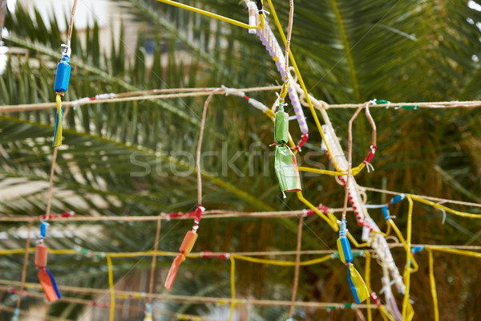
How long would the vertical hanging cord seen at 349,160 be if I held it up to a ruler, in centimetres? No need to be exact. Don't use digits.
seventeen centimetres
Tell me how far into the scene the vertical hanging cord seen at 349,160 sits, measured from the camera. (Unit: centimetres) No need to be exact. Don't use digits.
one hundred six centimetres
